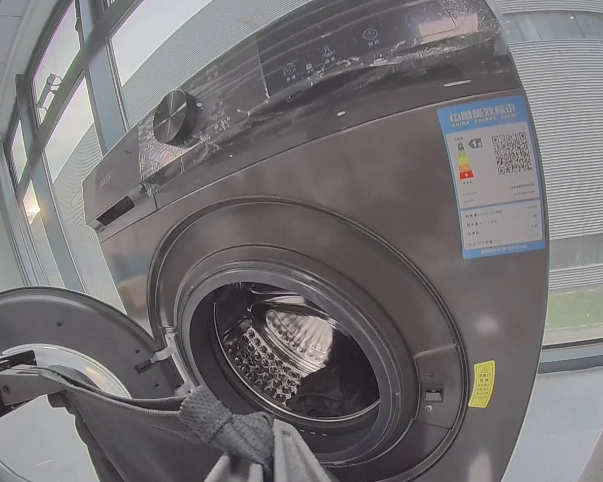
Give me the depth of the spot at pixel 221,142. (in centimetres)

Roughly 23.9 cm from the viewpoint.

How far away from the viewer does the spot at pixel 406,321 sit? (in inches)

I'd estimate 8.9 in.

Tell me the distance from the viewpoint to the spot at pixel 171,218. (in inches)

About 11.7 in from the camera.

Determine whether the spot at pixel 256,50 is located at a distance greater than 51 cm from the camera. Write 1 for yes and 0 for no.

0

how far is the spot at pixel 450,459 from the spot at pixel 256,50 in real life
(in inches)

Approximately 18.3 in.

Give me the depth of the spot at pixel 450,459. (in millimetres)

Estimated at 220 mm.

